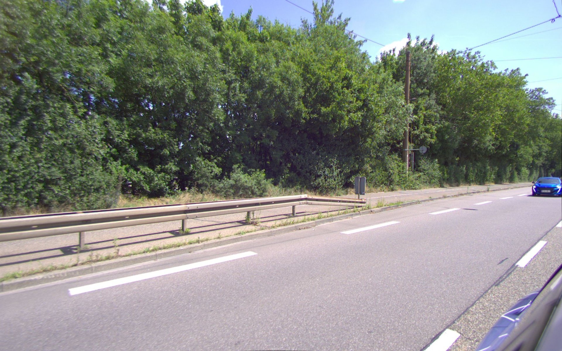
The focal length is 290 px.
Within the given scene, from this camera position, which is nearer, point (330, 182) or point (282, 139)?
point (282, 139)

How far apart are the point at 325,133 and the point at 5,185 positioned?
1211cm

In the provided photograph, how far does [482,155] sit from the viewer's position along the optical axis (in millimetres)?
41135

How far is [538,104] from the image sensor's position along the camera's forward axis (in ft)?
151

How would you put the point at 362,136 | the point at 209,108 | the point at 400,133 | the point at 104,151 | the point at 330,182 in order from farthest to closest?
the point at 400,133
the point at 362,136
the point at 330,182
the point at 209,108
the point at 104,151

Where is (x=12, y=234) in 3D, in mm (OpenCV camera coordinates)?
(-3832, 872, 4201)

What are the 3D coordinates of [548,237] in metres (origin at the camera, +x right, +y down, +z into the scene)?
(6.49, 1.50, 6.94)

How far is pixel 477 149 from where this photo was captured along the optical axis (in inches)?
1528

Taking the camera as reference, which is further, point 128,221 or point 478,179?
point 478,179

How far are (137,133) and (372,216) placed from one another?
8.67 m

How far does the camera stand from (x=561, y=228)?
26.9 feet

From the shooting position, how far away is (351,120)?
55.5 ft

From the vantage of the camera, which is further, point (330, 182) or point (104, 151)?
point (330, 182)

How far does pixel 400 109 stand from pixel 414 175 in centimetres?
573

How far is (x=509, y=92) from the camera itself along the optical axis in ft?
126

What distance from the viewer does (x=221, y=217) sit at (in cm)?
858

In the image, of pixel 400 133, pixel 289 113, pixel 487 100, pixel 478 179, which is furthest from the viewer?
pixel 478 179

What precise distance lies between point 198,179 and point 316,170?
684 centimetres

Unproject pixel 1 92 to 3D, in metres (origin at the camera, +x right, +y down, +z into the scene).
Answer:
(-6.73, -1.87, 7.08)

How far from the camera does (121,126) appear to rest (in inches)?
381

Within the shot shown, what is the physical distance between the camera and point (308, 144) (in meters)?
16.1

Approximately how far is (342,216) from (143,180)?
6.90 m

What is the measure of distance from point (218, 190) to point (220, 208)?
220 inches
